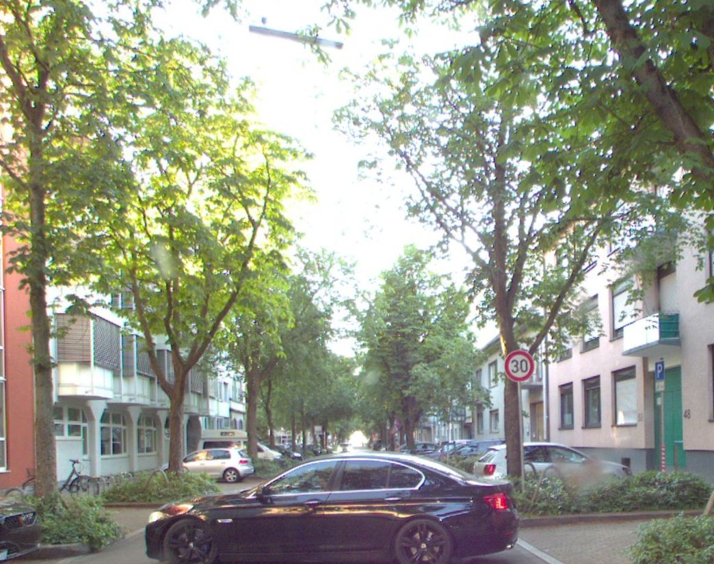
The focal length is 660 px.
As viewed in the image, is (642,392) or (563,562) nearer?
(563,562)

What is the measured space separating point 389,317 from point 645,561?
32105 millimetres

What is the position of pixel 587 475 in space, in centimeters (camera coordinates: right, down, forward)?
(487, 392, 1304)

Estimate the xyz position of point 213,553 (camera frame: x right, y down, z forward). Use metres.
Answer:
(-1.79, 3.32, 8.00)

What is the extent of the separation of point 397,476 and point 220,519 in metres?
2.24

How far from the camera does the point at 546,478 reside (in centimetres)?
1333

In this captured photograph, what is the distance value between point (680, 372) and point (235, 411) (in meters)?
45.4

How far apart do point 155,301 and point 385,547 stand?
13.9m

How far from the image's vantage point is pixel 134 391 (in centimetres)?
2949

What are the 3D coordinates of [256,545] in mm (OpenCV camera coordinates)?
(-1209, 3126, 7753)

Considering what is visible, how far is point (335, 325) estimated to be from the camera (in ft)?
115

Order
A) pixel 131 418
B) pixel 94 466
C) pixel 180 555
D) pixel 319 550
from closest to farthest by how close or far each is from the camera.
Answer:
pixel 319 550, pixel 180 555, pixel 94 466, pixel 131 418

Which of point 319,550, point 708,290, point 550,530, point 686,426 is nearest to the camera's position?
point 708,290

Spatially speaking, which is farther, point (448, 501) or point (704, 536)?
point (448, 501)

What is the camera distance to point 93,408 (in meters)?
28.0

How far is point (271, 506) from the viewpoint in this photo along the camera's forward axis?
25.5 feet

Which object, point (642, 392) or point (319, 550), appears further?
point (642, 392)

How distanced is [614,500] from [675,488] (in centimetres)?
121

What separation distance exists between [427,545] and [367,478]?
5.45 feet

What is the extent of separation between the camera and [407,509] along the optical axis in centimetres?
736

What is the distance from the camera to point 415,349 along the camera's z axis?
1499 inches

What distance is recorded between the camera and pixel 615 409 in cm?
2249

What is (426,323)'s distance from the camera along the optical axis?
4208 centimetres
